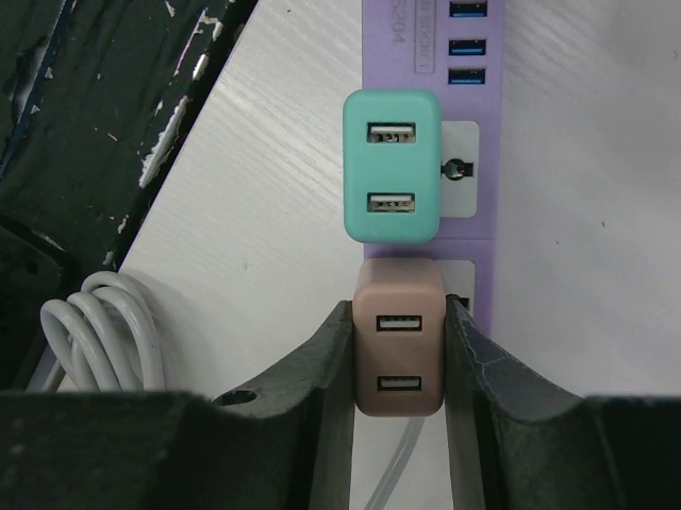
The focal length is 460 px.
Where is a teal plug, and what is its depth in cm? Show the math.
Location: (393, 117)
Edges: (392, 89), (392, 242)
Span in pixels = 242 - 89 = 153 px
True span ≈ 3.9 cm
Depth = focal length * true span / span in pixels = 460 * 3.9 / 153 = 11.7 cm
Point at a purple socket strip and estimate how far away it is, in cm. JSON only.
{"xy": [412, 27], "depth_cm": 15.3}
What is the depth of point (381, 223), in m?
0.121
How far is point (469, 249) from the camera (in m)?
0.167
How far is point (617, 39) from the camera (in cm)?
17.9
